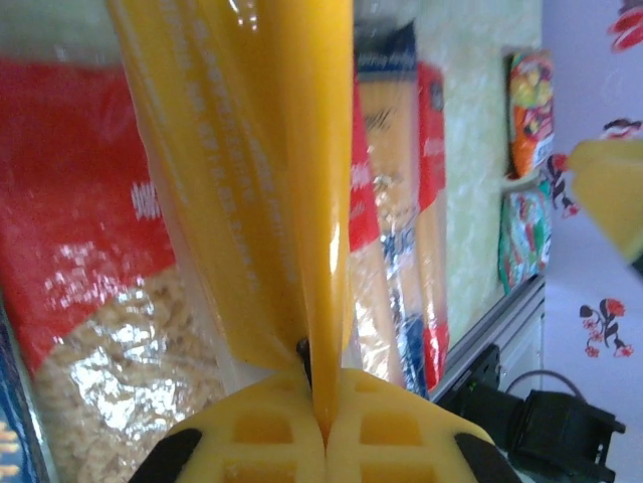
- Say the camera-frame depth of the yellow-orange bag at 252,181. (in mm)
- The depth is 93mm.
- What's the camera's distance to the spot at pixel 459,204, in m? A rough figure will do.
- Estimated at 0.43m.
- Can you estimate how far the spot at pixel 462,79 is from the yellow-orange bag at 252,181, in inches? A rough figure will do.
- I get 15in.
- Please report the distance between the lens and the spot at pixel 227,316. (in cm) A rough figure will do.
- Estimated at 11cm.
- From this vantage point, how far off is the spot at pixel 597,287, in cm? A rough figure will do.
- The camera is 63cm from the spot at pixel 597,287.
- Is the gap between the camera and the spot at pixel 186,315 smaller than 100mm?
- no
